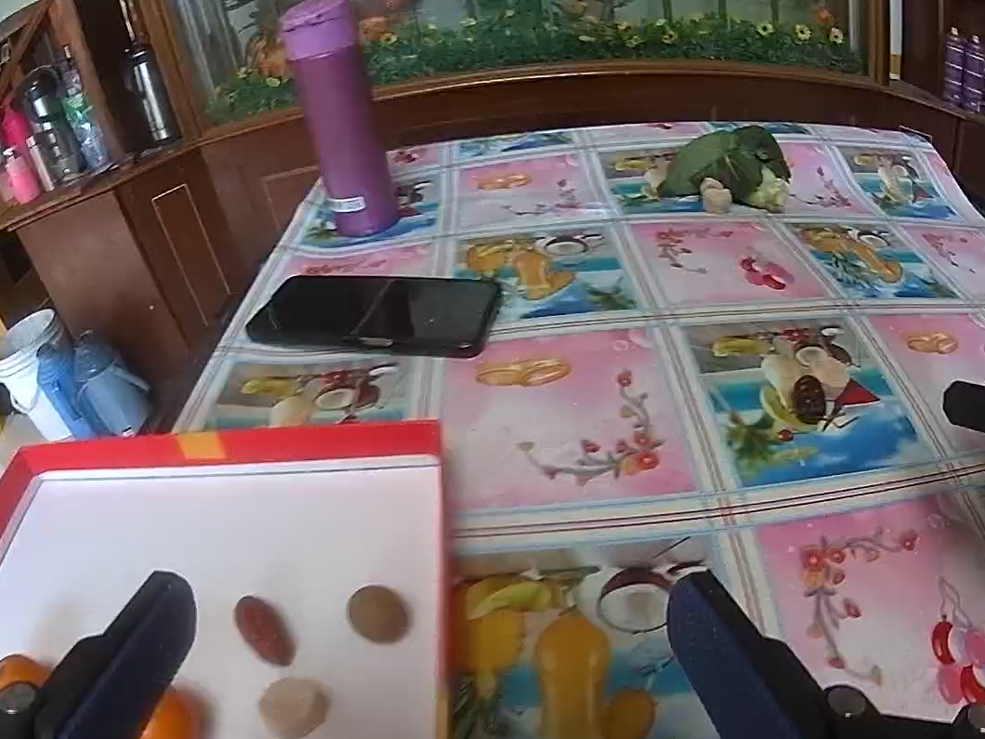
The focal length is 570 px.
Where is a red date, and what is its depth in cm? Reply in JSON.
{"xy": [264, 626], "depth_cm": 20.5}
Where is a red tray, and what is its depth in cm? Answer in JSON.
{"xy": [2, 506], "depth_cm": 26.5}
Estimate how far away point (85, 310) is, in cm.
147.3
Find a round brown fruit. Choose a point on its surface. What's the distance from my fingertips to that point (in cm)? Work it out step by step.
Where the fingertips would meet: pixel (428, 560), depth ≈ 13.1 cm
Round brown fruit: pixel (380, 613), depth ≈ 20.4 cm
Ahead = object depth − fingertip depth = 20.4 − 13.1 = 7.3 cm
Right of the fingertips ≈ -1.8 cm
Down from the fingertips ≈ 4.1 cm
Distance = √(ahead² + right² + down²) = √(7.3² + (-1.8)² + 4.1²) = 8.6 cm
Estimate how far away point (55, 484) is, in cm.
29.8
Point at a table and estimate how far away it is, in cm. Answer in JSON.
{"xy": [764, 292], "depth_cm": 34.1}
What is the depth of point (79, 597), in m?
0.236
